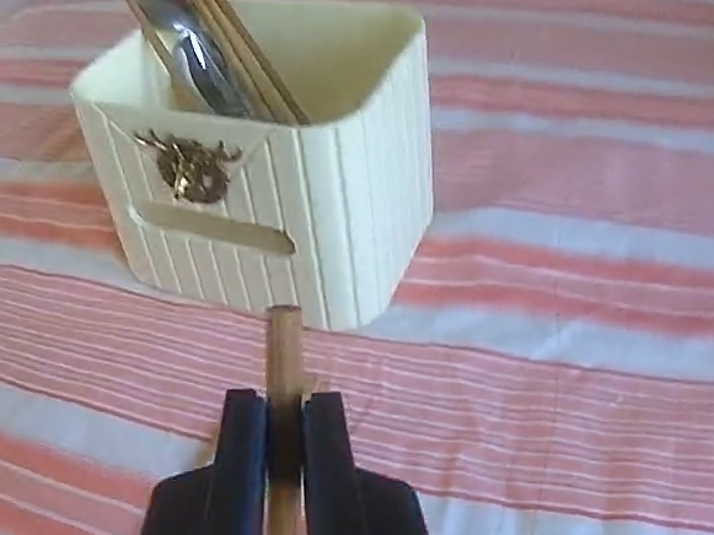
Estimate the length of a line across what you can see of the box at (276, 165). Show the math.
Actual size ≈ 17.4 cm
Opposite edges: (95, 165), (430, 165)
Apparent size = 430 - 95 = 335 px
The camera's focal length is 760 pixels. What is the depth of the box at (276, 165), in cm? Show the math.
Depth = focal length · actual size / apparent size = 760 · 17.4 / 335 = 39.5 cm
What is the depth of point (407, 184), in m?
0.384
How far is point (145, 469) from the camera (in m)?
0.331
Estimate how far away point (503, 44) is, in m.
0.598
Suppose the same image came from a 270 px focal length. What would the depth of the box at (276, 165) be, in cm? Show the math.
Depth = focal length · actual size / apparent size = 270 · 17.4 / 335 = 14.0 cm
